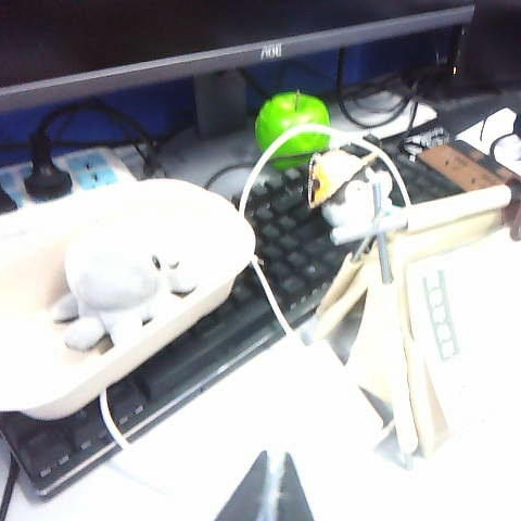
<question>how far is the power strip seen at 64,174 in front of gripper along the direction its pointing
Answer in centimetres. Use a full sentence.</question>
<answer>The gripper's remaining advance to be level with the power strip seen at 64,174 is 36.6 centimetres.</answer>
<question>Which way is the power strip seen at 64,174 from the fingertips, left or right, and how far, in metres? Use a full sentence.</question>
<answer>Lining my fingers up with the power strip seen at 64,174 takes a sideways move of 0.229 metres left.</answer>
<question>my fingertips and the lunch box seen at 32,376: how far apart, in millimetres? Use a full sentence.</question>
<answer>The distance from the fingertips to the lunch box seen at 32,376 is 260 millimetres.</answer>
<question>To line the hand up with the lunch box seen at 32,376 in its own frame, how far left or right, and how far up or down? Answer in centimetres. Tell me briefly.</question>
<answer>Move 16.5 centimetres left and 12.3 centimetres down.</answer>
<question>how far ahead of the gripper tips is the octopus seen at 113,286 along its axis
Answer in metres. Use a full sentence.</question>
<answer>The fingertips would draw even with the octopus seen at 113,286 after a forward move of 0.181 metres.</answer>
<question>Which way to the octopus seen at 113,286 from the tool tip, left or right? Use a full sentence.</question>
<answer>Relative to my fingers, the octopus seen at 113,286 is on my left.</answer>
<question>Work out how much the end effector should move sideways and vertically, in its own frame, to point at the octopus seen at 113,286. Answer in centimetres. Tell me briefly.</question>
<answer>The gripper should go 11.6 centimetres left and 7.4 centimetres down.</answer>
